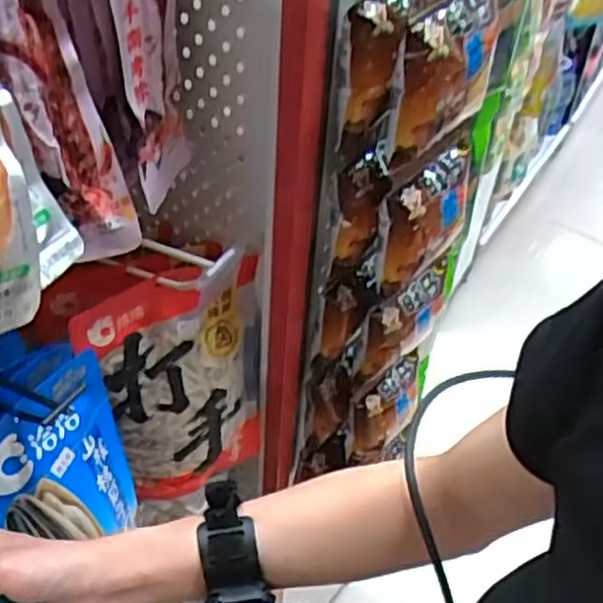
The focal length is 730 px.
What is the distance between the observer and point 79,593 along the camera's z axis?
402 millimetres

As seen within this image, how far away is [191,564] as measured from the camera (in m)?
0.42

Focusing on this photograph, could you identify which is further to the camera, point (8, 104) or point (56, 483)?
point (56, 483)

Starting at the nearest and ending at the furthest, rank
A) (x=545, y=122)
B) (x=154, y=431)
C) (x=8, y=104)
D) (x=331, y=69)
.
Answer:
(x=8, y=104)
(x=331, y=69)
(x=154, y=431)
(x=545, y=122)

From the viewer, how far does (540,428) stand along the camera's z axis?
0.985 ft

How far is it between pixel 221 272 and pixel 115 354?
13.2 cm

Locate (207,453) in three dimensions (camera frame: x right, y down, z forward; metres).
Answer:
(-0.095, 0.154, 0.723)

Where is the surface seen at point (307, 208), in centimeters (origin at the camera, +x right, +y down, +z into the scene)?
(0.3, -8.1, 67.4)

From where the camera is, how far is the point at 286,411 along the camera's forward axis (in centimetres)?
82.2

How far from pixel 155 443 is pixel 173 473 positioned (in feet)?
0.14

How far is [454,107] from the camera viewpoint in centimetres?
56.9

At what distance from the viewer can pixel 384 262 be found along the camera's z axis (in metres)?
0.62

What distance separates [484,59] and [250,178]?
0.20 meters

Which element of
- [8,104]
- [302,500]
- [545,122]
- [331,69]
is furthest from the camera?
[545,122]

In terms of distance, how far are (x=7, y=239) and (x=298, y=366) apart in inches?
18.32

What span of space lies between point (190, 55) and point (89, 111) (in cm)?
14.4

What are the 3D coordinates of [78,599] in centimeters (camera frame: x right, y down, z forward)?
(-13.1, 17.6, 40.4)

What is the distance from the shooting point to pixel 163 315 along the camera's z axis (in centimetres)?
65.3

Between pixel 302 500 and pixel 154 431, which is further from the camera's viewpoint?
pixel 154 431

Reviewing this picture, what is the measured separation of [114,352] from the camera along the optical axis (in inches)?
25.11

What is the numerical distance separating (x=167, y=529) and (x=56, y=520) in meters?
0.14

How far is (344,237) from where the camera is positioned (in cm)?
64.9

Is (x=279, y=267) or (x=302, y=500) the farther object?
(x=279, y=267)
